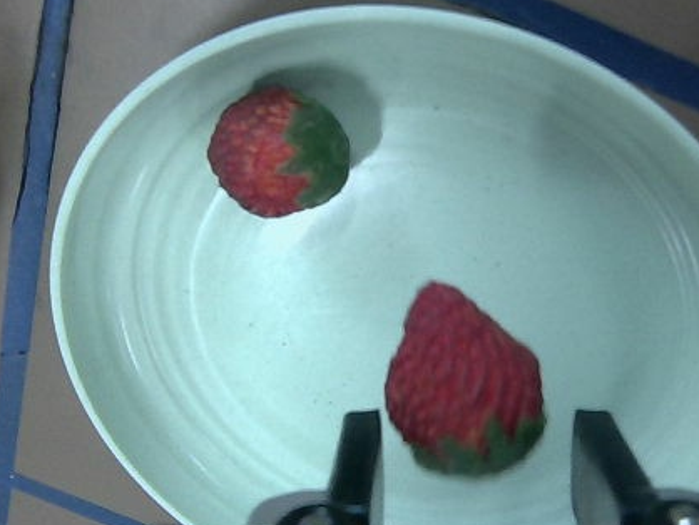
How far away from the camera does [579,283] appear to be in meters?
0.20

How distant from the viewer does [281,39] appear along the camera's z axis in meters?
0.17

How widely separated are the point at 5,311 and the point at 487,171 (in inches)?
6.66

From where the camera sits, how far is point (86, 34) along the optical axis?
0.21m

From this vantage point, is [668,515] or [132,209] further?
[132,209]

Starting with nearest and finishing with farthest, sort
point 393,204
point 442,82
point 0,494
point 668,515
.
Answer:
point 668,515 → point 442,82 → point 393,204 → point 0,494

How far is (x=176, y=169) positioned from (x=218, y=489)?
0.11m

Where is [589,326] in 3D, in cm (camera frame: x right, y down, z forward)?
(6.6, 1.8, 20.9)

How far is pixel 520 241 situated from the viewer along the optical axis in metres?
0.20

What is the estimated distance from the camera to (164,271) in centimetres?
22.9

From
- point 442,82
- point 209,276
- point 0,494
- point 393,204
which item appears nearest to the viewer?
point 442,82

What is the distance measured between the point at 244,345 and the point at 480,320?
104 mm

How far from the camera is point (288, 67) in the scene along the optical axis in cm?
18.2

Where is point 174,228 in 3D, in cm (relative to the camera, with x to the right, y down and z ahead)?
(-4.8, -0.9, 22.0)

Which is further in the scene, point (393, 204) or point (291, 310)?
point (291, 310)

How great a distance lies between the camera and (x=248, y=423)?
0.26m

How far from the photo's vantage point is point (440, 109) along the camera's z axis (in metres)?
0.18

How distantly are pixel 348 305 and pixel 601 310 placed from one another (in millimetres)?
71

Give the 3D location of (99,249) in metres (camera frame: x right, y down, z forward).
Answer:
(-0.068, -0.003, 0.221)

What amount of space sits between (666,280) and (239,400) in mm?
136

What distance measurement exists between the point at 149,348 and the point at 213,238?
4.4 centimetres

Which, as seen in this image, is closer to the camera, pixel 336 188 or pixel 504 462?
pixel 504 462

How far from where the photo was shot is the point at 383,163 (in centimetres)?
19.9
